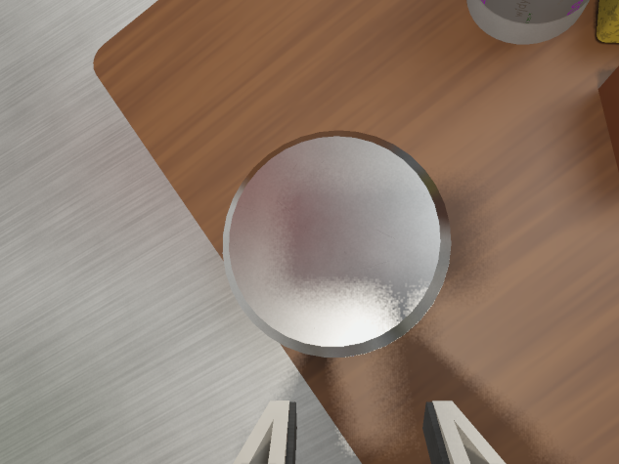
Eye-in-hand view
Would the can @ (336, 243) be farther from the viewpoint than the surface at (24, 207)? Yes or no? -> No.
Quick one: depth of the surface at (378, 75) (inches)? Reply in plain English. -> About 8 in from the camera.
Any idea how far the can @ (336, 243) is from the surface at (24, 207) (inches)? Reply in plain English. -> Just about 7 in.
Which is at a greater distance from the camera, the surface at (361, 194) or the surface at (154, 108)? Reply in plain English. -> The surface at (154, 108), by depth.
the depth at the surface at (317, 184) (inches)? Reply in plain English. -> Looks like 7 in.
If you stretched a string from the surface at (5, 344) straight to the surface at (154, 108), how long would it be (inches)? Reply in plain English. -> That's roughly 5 in.
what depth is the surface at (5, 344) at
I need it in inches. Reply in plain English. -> The surface at (5, 344) sits about 9 in away.
